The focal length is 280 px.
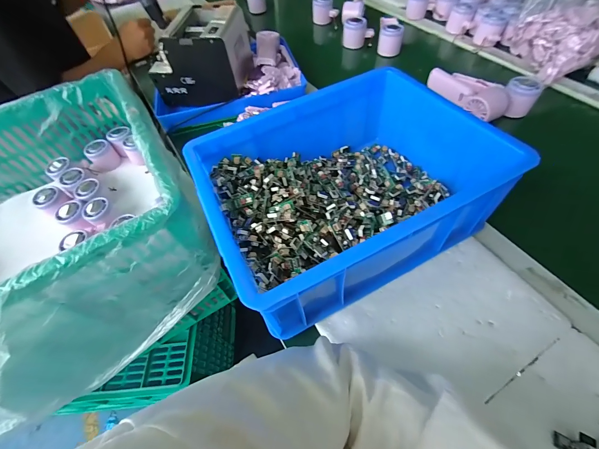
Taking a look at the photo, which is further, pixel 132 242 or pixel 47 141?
pixel 47 141

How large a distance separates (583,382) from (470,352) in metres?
0.111

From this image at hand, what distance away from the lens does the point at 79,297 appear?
41.5 centimetres

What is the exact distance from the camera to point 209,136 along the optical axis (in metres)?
0.373

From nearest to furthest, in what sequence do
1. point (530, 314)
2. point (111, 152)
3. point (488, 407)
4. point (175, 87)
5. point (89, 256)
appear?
point (488, 407) < point (530, 314) < point (89, 256) < point (175, 87) < point (111, 152)

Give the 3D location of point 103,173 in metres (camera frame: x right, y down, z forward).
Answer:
(-0.465, -0.121, 0.653)

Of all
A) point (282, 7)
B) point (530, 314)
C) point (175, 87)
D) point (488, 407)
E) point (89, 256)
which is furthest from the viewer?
point (282, 7)

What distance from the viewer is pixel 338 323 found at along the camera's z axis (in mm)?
338

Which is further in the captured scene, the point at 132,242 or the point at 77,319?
the point at 77,319

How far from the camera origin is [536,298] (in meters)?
0.332

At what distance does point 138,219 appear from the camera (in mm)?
374

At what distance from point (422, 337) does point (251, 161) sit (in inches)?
12.63

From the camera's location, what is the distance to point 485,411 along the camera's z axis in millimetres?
279

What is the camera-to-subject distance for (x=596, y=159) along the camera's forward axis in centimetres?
74.4

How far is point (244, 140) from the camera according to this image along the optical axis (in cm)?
39.3

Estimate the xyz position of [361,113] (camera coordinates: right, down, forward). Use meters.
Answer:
(0.102, -0.184, 0.456)

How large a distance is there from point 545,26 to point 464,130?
44.2 centimetres

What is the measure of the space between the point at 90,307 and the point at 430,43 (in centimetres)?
102.7

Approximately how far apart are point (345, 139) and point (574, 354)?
1.320ft

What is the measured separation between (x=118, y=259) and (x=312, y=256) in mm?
290

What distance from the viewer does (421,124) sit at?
16.59 inches

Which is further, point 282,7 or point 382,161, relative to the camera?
point 282,7

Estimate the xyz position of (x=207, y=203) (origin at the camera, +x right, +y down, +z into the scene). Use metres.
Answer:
(-0.104, -0.024, 0.311)
